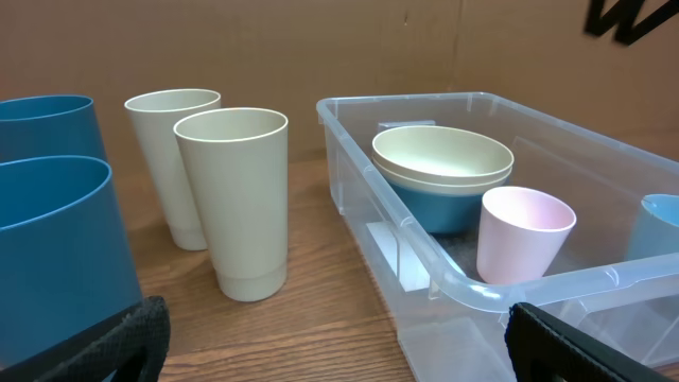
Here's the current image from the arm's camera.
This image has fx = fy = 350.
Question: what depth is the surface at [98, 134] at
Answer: The depth is 34.5 centimetres.

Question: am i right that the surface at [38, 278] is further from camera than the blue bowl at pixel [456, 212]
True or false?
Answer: false

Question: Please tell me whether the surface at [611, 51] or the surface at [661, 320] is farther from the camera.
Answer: That's the surface at [611, 51].

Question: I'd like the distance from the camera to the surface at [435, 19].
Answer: Depth: 57.3 centimetres.

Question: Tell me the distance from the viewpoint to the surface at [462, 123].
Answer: Approximately 53.9 centimetres.

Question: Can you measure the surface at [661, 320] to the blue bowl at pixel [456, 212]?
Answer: Somewhere around 18.6 centimetres.

